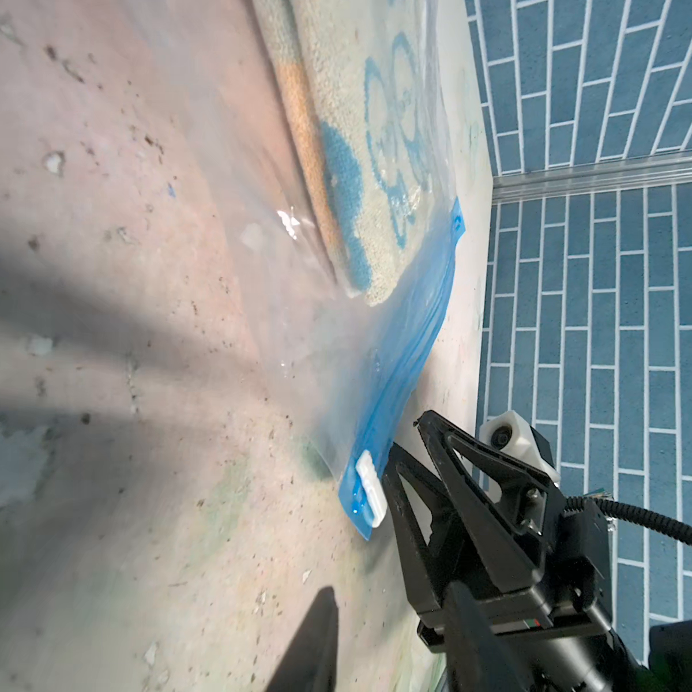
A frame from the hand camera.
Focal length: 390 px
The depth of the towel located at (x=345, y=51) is 174mm.
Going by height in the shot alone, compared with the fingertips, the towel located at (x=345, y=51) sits higher.
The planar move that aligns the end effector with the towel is 21mm to the left and 129mm up.
